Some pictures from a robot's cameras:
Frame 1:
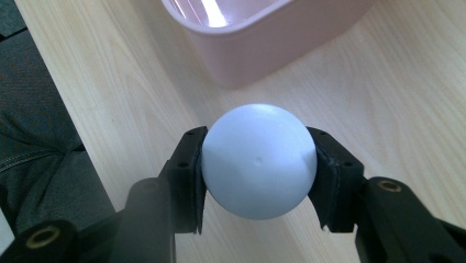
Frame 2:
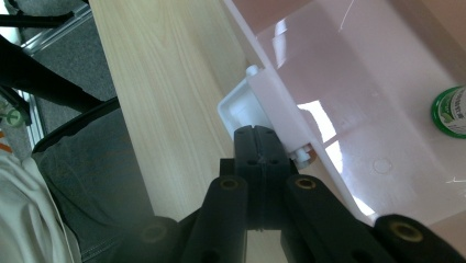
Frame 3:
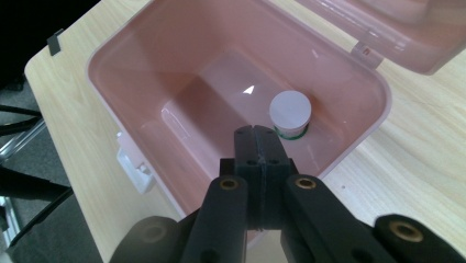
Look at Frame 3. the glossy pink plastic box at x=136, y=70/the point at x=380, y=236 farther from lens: The glossy pink plastic box at x=136, y=70.
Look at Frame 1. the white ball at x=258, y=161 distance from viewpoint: 8.2 centimetres.
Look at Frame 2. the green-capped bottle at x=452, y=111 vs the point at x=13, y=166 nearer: The green-capped bottle at x=452, y=111.
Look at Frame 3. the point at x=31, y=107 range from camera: 128.9 centimetres.
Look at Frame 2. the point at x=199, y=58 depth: 23.9 centimetres.
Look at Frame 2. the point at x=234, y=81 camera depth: 22.7 centimetres.
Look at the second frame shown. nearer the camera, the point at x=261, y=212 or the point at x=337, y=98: The point at x=261, y=212.
